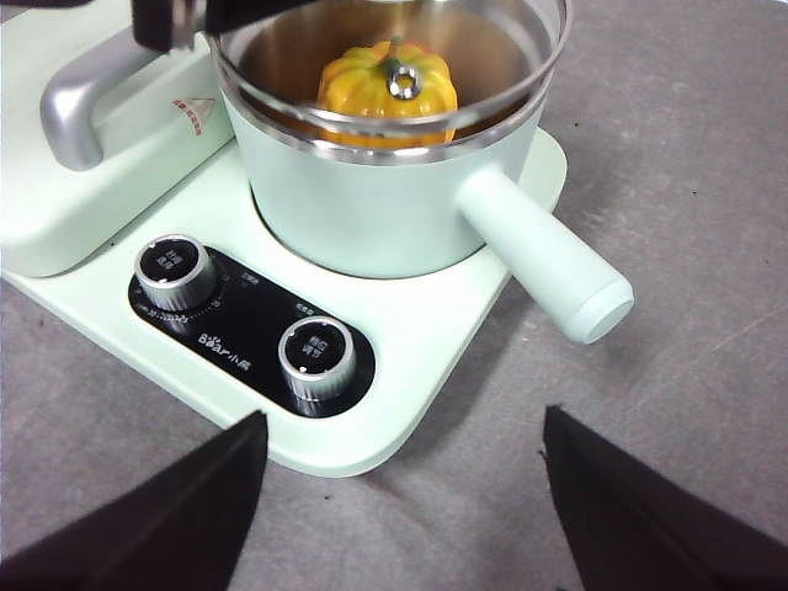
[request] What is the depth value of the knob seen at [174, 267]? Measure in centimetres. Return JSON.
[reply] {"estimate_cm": 26.3}
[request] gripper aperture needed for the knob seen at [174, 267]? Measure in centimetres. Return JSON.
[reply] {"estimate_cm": 3.3}
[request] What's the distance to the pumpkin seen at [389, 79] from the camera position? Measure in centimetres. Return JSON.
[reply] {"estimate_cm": 29.9}
